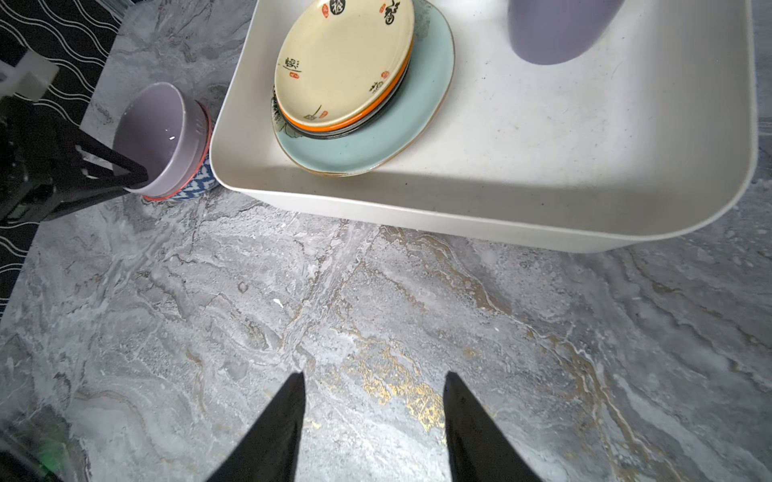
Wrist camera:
> How much do I need to move up or down, in my own frame, to center the gripper on the pale yellow plate seen at (x=342, y=58) in cm? Round it. Reply in plain English.
Looking through the wrist camera, the vertical separation between the gripper's forward line and the pale yellow plate seen at (x=342, y=58) is 11cm up.
> In order to align with the plastic bin seen at (x=459, y=217), should the arm translate left or right? Reply in plain English.
In the photo, the plastic bin seen at (x=459, y=217) is found to the right of the gripper.
> Which horizontal and vertical shift centers the end effector on the mint plate seen at (x=376, y=141) in cm? Round it. Reply in plain English.
Before approaching the mint plate seen at (x=376, y=141), the arm must first move 1cm right and 5cm up.
> The mint plate seen at (x=376, y=141) — how far ahead of the fingertips along the approach axis in cm? Round it. Reply in plain English.
Projected onto the approach axis, the distance from the fingertips to the mint plate seen at (x=376, y=141) comes to 20cm.
> Relative to the TCP, is the red-rimmed patterned bowl seen at (x=196, y=184) off to the right?
Nope.
> Left/right offset of the pale yellow plate seen at (x=342, y=58) with respect to the end effector in cm? Round it. Reply in plain English.
The lateral shift required before the jaws line up with the pale yellow plate seen at (x=342, y=58) is 3cm left.
